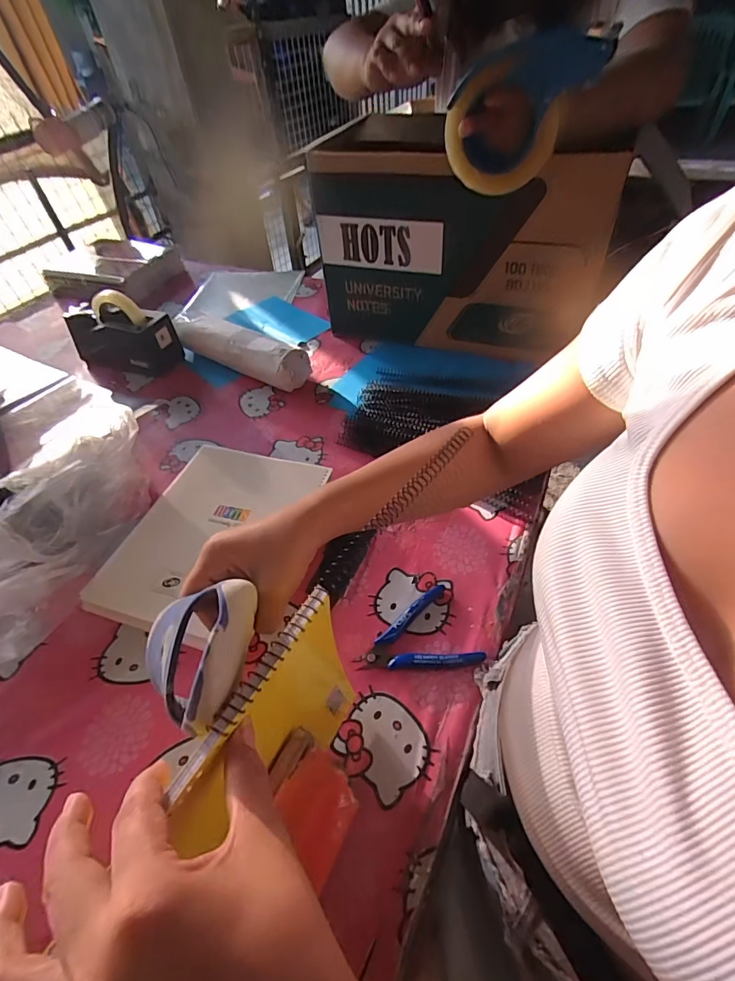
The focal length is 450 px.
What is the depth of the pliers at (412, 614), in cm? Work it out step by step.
Edges: (363, 657), (486, 656)
Real size across the view ≈ 12.1 cm
Size in the image = √((486 - 363)² + (657 - 656)²) = 123 px
Distance = focal length × real size / size in the image = 450 × 12.1 / 123 = 44.3 cm
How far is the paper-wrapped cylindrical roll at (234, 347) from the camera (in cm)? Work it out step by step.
Edges: (173, 323), (310, 374)
Real size across the view ≈ 26.3 cm
Size in the image = √((310 - 173)² + (374 - 323)²) = 146 px
Distance = focal length × real size / size in the image = 450 × 26.3 / 146 = 81.1 cm
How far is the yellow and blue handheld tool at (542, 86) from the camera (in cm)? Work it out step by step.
Edges: (571, 27), (469, 190)
Real size across the view ≈ 20.1 cm
Size in the image = √((571 - 469)² + (190 - 27)²) = 192 px
Distance = focal length × real size / size in the image = 450 × 20.1 / 192 = 47.1 cm
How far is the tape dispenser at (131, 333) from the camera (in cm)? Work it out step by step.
Edges: (64, 321), (179, 340)
Real size across the view ≈ 21.2 cm
Size in the image = √((179 - 64)² + (340 - 321)²) = 117 px
Distance = focal length × real size / size in the image = 450 × 21.2 / 117 = 81.5 cm
